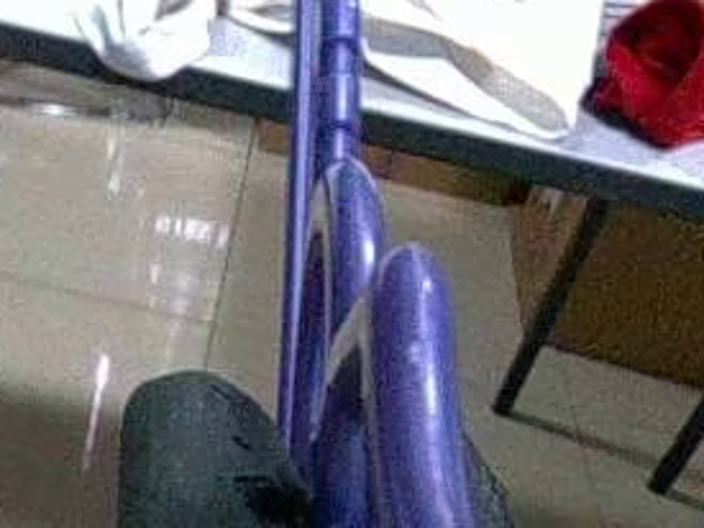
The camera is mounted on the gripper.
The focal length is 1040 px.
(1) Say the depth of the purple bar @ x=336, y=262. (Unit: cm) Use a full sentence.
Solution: The camera sees the purple bar @ x=336, y=262 at a depth of 10.3 centimetres.
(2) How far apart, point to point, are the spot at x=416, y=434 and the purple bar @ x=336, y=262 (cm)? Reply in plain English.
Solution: Straight-line distance, the spot at x=416, y=434 to the purple bar @ x=336, y=262: 3.4 centimetres.
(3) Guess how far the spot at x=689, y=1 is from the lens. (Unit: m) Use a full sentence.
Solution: The distance from the camera to the spot at x=689, y=1 is 0.517 metres.
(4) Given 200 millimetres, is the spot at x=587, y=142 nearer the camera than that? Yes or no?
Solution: no
